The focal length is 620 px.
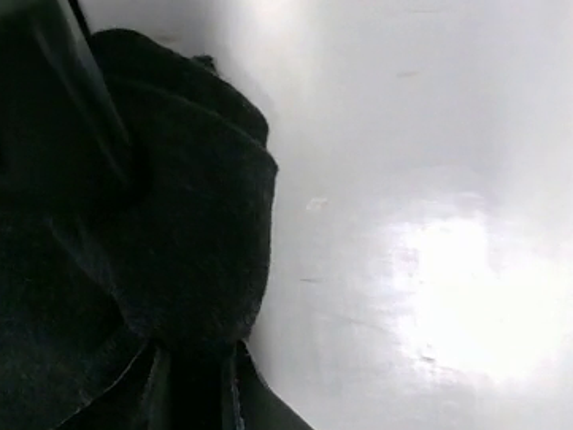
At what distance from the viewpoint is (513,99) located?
16.3 centimetres

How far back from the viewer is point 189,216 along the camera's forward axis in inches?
5.43

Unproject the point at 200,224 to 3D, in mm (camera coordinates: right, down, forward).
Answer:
(-19, 2, 138)

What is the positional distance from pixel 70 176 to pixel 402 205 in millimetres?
85

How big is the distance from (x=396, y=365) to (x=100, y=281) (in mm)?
81

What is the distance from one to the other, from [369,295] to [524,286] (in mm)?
40

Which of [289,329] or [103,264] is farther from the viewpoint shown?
[289,329]

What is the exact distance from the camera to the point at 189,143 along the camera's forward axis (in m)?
0.14

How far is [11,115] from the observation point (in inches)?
4.09

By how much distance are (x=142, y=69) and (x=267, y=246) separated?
50 mm

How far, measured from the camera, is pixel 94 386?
151 mm

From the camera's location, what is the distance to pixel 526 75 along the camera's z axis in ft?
0.53

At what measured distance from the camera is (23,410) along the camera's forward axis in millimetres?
161

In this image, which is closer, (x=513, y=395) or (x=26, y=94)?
(x=26, y=94)

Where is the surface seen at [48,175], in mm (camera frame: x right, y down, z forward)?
(-46, -8, 117)

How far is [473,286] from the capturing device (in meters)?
0.17

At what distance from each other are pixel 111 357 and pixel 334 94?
0.284 feet

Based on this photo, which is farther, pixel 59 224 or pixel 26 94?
pixel 59 224

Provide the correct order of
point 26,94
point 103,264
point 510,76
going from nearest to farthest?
point 26,94
point 103,264
point 510,76

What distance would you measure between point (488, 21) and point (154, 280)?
0.338ft

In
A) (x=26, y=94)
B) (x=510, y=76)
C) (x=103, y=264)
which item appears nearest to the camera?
(x=26, y=94)

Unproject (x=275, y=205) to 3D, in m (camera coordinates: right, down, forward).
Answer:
(-0.003, -0.002, 0.164)

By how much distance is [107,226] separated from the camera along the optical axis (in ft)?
0.45
